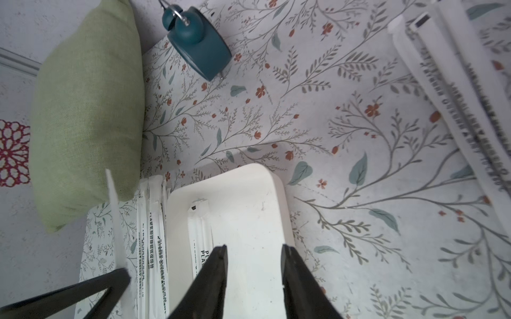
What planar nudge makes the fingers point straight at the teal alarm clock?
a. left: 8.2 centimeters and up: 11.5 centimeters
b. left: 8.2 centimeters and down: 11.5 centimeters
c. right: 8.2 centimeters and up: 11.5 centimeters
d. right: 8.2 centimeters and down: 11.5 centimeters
a
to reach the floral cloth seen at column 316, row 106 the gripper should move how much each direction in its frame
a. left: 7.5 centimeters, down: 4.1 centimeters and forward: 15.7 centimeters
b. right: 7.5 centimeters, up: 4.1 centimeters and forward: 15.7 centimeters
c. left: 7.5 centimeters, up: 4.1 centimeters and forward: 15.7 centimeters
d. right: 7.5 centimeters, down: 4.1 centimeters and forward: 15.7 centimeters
b
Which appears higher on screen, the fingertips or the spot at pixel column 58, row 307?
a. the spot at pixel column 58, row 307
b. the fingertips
b
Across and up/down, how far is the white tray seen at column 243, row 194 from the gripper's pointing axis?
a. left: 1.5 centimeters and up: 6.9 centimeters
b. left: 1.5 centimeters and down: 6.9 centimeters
b
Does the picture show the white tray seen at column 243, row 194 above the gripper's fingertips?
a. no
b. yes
b
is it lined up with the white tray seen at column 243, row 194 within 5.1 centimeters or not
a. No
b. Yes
a
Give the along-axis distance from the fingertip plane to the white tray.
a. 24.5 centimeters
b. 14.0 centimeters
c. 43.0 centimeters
b
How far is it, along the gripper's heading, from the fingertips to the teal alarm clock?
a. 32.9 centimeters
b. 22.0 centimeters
b
